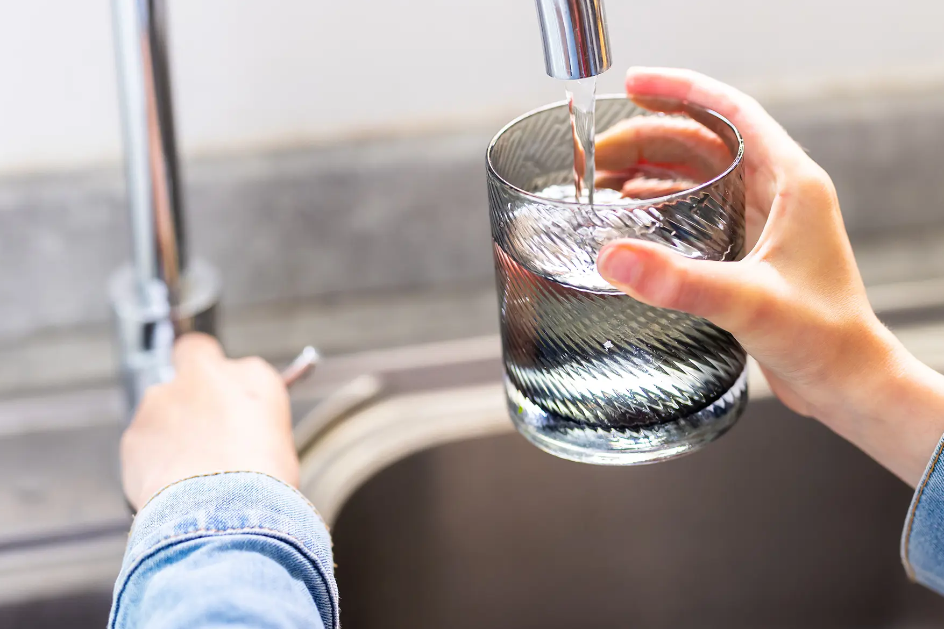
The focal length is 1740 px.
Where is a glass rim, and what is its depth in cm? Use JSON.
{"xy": [621, 203], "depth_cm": 50.7}
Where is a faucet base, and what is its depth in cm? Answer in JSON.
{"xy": [158, 324], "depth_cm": 62.1}
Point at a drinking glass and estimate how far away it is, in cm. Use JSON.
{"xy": [585, 319], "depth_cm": 52.8}
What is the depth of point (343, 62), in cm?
72.4
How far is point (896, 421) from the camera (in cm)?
58.1
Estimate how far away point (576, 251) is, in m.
0.523
